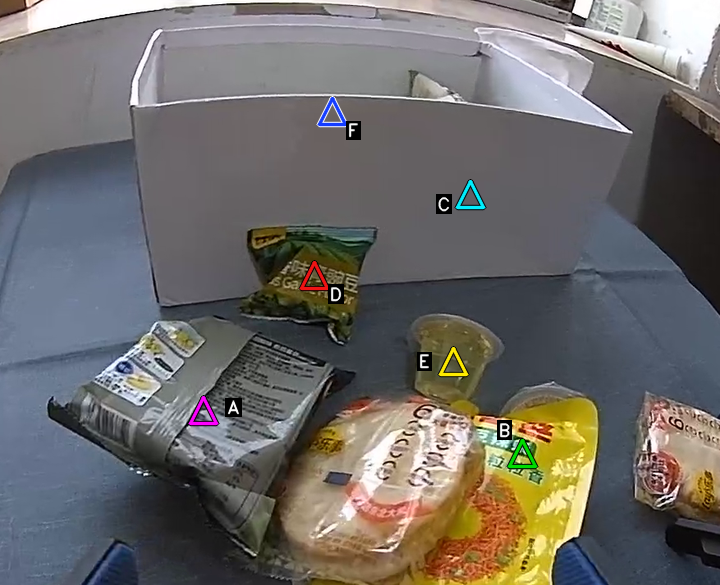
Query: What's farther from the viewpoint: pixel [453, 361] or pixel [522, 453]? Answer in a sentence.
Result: I'd go with pixel [453, 361].
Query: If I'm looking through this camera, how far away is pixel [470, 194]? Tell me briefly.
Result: Close to 11.1 inches.
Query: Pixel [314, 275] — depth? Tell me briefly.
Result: Maybe 10.3 inches.
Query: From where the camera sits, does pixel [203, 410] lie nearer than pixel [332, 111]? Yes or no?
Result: yes
